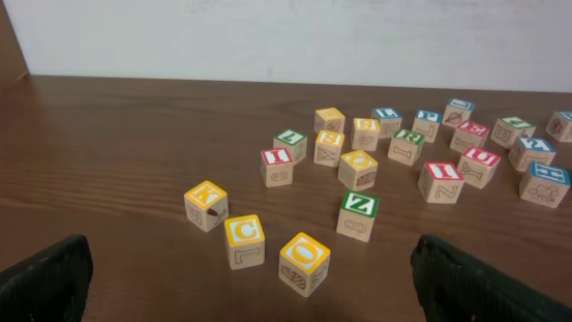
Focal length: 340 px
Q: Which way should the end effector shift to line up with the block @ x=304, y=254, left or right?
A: Right.
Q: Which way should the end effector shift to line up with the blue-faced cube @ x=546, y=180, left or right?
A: Right.
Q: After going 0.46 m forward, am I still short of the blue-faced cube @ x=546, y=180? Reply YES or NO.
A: NO.
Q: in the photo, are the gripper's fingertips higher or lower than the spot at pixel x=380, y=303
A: The gripper's fingertips are higher in the photo.
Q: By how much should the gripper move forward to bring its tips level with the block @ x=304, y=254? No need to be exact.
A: 0.12 m or so.
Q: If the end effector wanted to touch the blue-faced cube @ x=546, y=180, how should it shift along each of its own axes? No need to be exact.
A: Go 0.29 m right, 0.11 m down and 0.20 m forward.
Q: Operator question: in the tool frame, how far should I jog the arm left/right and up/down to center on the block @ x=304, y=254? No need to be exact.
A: Aligning the claw with the block @ x=304, y=254 in the gripper's own frame takes 0.04 m right and 0.12 m down.
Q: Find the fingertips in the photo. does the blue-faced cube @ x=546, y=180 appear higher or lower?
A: In the photo, the blue-faced cube @ x=546, y=180 appears higher than the fingertips.
